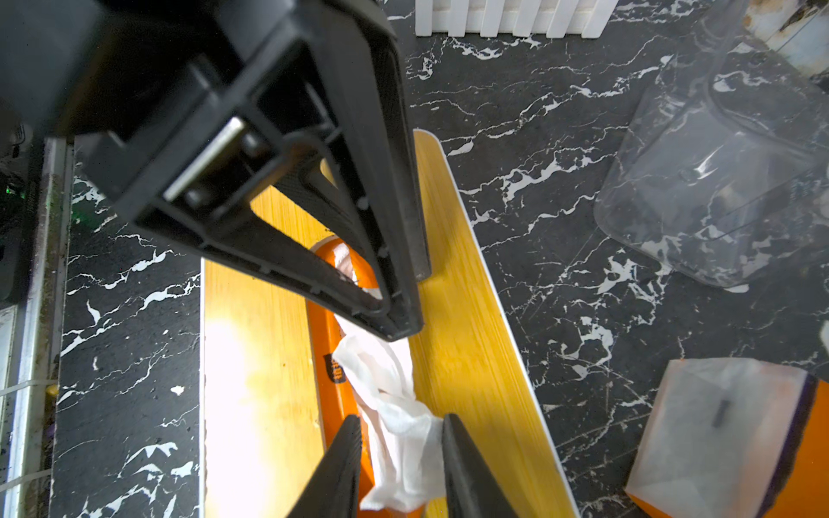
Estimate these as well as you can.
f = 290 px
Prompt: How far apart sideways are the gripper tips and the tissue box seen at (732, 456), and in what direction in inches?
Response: 6.0 inches to the right

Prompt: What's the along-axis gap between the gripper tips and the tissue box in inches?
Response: 0.8 inches

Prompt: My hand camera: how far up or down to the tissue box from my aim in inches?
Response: 1.8 inches down

